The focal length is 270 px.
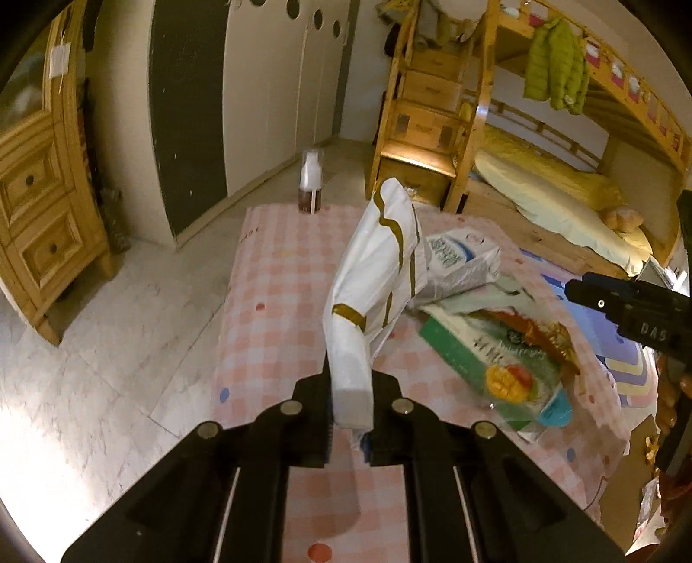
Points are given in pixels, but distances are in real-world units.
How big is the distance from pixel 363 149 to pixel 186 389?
2.338 meters

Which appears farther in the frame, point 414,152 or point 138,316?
point 414,152

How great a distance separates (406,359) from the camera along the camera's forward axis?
0.222 m

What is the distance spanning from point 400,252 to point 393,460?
82 mm

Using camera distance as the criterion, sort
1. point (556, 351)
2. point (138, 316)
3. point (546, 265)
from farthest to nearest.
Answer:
point (546, 265) → point (138, 316) → point (556, 351)

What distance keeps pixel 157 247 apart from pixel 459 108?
2.083 meters

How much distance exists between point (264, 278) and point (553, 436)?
339 millimetres

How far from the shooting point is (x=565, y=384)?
172 mm

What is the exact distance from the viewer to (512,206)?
1146mm

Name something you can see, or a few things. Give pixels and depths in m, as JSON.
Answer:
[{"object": "white paper bag", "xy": [376, 277], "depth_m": 0.101}]

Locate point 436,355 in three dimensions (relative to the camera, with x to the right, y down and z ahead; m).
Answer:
(0.083, 0.057, 0.228)

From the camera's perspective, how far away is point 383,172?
139.6 cm

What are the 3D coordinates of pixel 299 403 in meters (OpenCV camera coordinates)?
(-0.014, 0.034, 0.075)

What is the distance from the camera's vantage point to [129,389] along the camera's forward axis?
1.706 feet

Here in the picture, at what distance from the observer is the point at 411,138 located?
4.603ft

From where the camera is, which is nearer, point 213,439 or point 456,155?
point 213,439

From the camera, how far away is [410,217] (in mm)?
123

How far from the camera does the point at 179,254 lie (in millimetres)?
913
